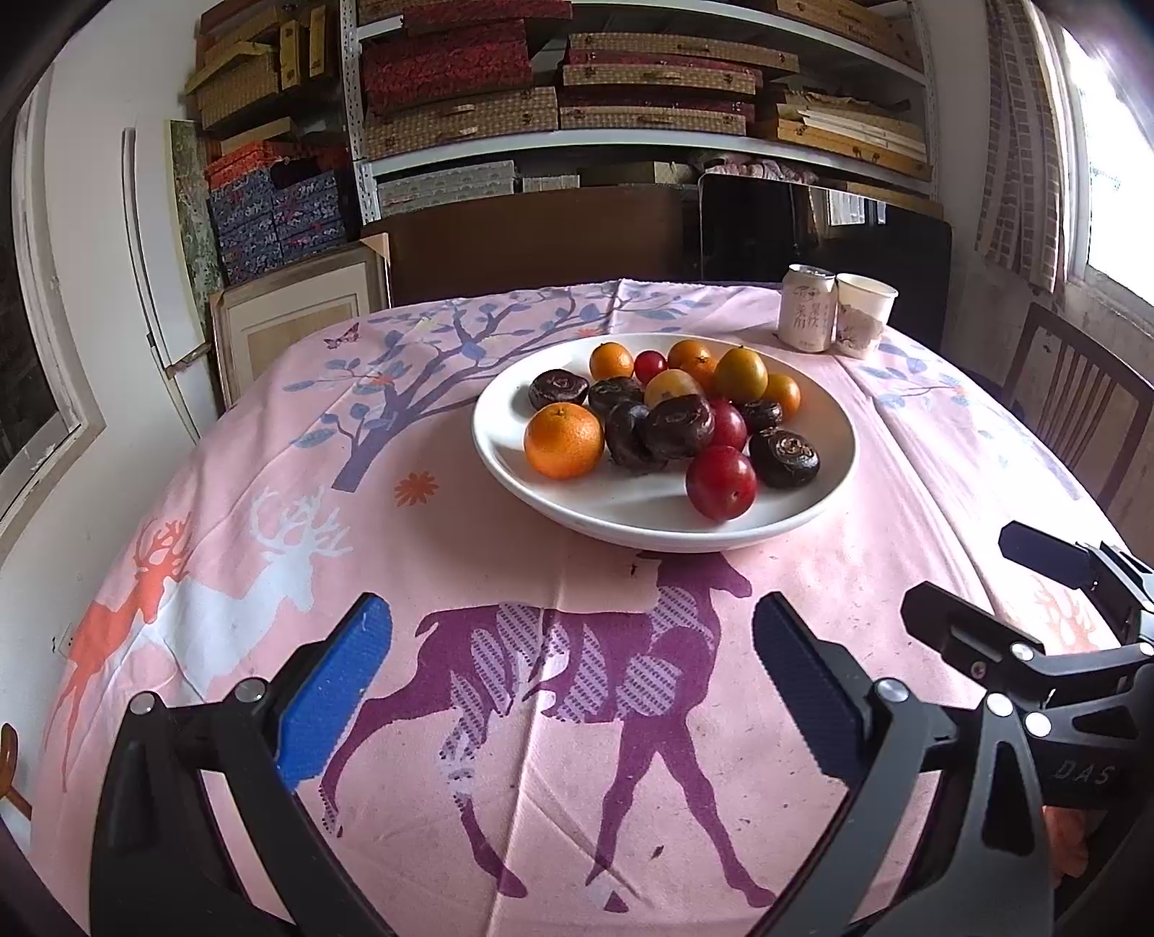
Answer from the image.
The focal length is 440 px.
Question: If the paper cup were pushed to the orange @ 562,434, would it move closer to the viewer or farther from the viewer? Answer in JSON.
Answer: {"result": "closer"}

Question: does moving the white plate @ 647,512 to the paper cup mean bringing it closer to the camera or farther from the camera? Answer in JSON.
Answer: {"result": "farther"}

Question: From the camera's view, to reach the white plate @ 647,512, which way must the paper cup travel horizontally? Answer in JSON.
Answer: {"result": "left"}

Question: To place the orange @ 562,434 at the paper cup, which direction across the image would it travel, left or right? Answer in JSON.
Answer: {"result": "right"}

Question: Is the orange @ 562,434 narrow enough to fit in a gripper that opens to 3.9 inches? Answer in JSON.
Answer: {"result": true}

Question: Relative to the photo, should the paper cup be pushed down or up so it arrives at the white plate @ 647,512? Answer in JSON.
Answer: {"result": "down"}

